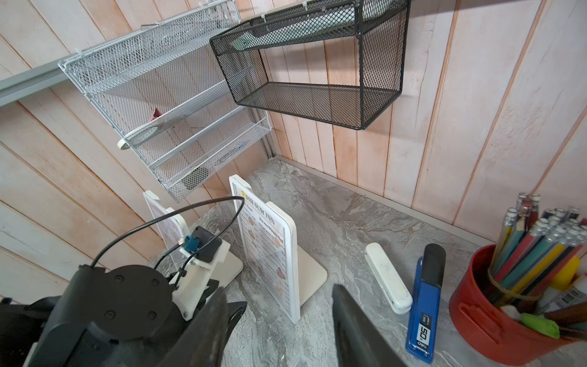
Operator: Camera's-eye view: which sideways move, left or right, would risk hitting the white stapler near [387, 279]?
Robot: right
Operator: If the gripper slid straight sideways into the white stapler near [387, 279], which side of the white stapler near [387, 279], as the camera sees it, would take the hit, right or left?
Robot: left
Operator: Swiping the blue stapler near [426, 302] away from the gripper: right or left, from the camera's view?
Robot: right
